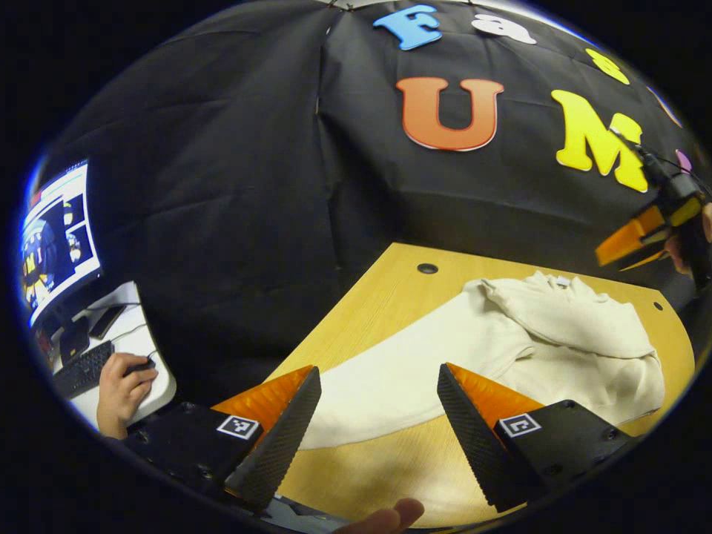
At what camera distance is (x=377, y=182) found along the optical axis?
2.186ft

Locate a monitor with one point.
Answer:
(55,237)

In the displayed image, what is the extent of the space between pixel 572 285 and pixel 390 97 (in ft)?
2.538

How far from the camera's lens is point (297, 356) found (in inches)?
12.67

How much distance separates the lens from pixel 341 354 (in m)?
0.326

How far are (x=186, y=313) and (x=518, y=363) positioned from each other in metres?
0.891

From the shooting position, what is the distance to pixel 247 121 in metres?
0.490

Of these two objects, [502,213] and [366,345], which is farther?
[502,213]

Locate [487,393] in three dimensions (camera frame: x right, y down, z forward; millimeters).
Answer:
(65, 74, 91)

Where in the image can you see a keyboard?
[82,369]

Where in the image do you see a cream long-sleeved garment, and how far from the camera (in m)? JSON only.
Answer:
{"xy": [429, 363], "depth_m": 0.285}

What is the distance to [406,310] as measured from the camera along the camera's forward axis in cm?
42.3

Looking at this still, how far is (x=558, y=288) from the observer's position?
0.413m

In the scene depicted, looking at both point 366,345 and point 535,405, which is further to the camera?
point 366,345

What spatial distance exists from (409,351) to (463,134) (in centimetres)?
60.1

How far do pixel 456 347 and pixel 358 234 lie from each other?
56.8 cm

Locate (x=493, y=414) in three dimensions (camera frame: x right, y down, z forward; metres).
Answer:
(0.058, 0.074, 0.072)

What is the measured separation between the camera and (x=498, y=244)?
0.572 meters

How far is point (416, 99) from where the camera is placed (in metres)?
0.497

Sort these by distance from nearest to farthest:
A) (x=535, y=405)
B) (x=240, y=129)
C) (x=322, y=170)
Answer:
1. (x=535, y=405)
2. (x=240, y=129)
3. (x=322, y=170)

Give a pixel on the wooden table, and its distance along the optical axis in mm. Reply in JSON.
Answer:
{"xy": [392, 289], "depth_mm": 495}
